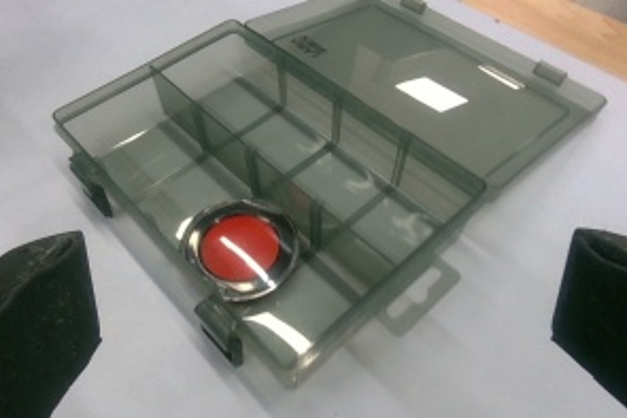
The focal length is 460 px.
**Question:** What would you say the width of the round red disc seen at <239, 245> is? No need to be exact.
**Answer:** Approximately 4 cm.

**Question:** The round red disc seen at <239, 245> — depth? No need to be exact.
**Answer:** Approximately 24 cm.

